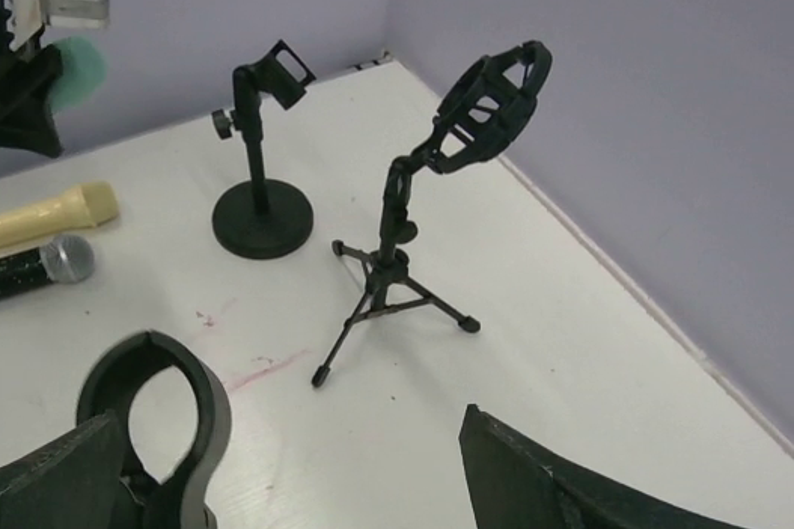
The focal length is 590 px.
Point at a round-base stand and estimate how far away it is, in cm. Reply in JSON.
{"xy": [253, 235], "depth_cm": 65.1}
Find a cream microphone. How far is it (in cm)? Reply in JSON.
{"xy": [86, 205], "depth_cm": 63.9}
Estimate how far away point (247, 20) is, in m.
0.77
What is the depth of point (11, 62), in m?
0.40
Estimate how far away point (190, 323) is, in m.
0.61
